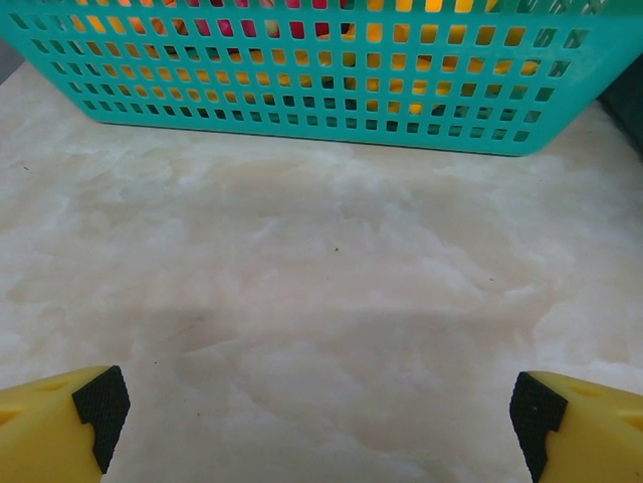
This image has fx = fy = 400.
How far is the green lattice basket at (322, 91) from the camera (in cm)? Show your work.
True size ≈ 28.7 cm
Edges: (46, 77), (616, 77)
Size in the image = 616 − 46 = 570 px
Distance from the camera = focal length × true size / size in the image = 400 × 28.7 / 570 = 20.1 cm
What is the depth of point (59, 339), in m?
0.168
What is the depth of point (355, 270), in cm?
17.9
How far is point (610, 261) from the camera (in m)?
0.173
